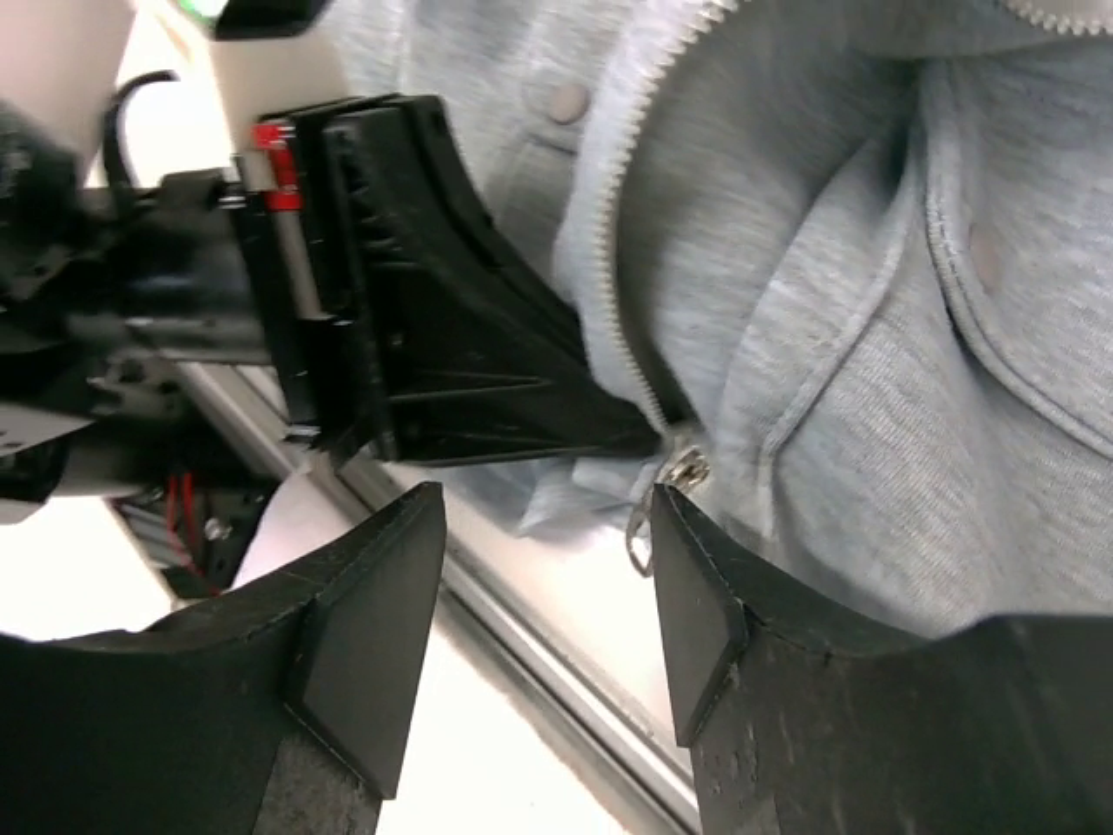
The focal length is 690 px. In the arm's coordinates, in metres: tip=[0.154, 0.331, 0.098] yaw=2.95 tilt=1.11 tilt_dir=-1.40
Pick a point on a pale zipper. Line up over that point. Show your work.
Pale zipper: pixel (686, 468)
Going straight down, the gripper lands at: (696, 498)
Offset right in the picture ≈ -0.001 m
Offset up in the picture ≈ 0.009 m
Picture right, in the arm's axes = (cos(yaw), sin(yaw)) = (cos(2.95), sin(2.95)) = (-0.982, 0.190)
Picture up, in the arm's axes = (-sin(yaw), cos(yaw)) = (-0.190, -0.982)
Move = offset right × picture right + offset up × picture up = -0.001 × (-0.982, 0.190) + 0.009 × (-0.190, -0.982) = (-0.001, -0.009) m
Goal = tip + move = (0.154, 0.331) + (-0.001, -0.009) = (0.153, 0.322) m
Distance to move = √((-0.001)² + (-0.009)²) = 0.009 m
Lined up before moving (within 0.02 m)? 0.009 < 0.02, so yes
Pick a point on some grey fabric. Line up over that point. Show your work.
Grey fabric: pixel (859, 242)
Going straight down, the gripper lands at: (696, 498)
Offset right in the picture ≈ 0.058 m
Offset up in the picture ≈ 0.058 m
Picture right, in the arm's axes = (cos(yaw), sin(yaw)) = (cos(2.95), sin(2.95)) = (-0.982, 0.190)
Picture up, in the arm's axes = (-sin(yaw), cos(yaw)) = (-0.190, -0.982)
Move = offset right × picture right + offset up × picture up = 0.058 × (-0.982, 0.190) + 0.058 × (-0.190, -0.982) = (-0.068, -0.046) m
Goal = tip + move = (0.154, 0.331) + (-0.068, -0.046) = (0.086, 0.285) m
Distance to move = √((-0.068)² + (-0.046)²) = 0.082 m
Lined up before moving (within 0.02 m)? 0.082 ≥ 0.02, so no
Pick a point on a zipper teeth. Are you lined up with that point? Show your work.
Zipper teeth: pixel (1075, 26)
Going straight down, the gripper lands at: (696, 498)
Offset right in the picture ≈ 0.102 m
Offset up in the picture ≈ 0.101 m
Picture right, in the arm's axes = (cos(yaw), sin(yaw)) = (cos(2.95), sin(2.95)) = (-0.982, 0.190)
Picture up, in the arm's axes = (-sin(yaw), cos(yaw)) = (-0.190, -0.982)
Move = offset right × picture right + offset up × picture up = 0.102 × (-0.982, 0.190) + 0.101 × (-0.190, -0.982) = (-0.119, -0.080) m
Goal = tip + move = (0.154, 0.331) + (-0.119, -0.080) = (0.035, 0.251) m
Distance to move = √((-0.119)² + (-0.080)²) = 0.143 m
Lined up (within 0.02 m)? 0.143 ≥ 0.02, so no
